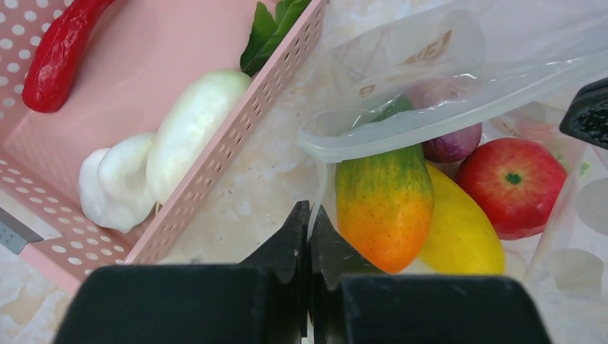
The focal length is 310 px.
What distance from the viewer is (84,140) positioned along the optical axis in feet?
0.962

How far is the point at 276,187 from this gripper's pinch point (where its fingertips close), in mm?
142

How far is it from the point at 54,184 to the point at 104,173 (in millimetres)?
82

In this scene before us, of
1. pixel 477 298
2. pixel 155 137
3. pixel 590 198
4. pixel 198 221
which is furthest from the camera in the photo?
pixel 198 221

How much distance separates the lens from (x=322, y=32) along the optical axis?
0.981 ft

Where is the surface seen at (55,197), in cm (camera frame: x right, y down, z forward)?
(-22.8, 2.3, 27.5)

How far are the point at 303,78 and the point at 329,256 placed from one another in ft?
0.806

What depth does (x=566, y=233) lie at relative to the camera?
17.2 cm

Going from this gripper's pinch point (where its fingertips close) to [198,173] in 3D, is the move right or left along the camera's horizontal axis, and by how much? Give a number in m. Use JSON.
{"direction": "left", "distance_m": 0.077}

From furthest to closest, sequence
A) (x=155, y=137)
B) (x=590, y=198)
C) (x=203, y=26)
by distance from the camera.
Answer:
1. (x=203, y=26)
2. (x=155, y=137)
3. (x=590, y=198)

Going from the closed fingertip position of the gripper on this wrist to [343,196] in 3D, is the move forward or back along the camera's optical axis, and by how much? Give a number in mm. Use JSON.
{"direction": "forward", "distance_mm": 53}

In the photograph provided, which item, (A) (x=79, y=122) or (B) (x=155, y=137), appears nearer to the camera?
(B) (x=155, y=137)

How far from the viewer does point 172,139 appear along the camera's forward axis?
23.9 centimetres

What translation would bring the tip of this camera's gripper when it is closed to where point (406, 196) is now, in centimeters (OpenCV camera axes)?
(5.8, -0.5, 3.5)

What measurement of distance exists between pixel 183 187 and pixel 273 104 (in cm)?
12.9

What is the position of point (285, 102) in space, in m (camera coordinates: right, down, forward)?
(-0.023, -0.067, 0.298)

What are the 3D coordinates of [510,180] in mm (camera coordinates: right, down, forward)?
(148, 6, 226)

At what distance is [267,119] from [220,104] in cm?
6.2

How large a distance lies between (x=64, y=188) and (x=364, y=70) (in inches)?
12.10

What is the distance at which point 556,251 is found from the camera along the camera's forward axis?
0.181 meters

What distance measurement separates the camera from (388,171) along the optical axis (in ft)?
0.621

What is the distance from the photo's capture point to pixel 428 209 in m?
0.191

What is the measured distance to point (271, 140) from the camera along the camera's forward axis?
0.964ft

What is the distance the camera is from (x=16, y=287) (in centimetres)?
27.9

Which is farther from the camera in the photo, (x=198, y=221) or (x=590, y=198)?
(x=198, y=221)

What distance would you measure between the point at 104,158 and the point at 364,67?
24.6cm

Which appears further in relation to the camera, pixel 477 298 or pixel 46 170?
pixel 46 170
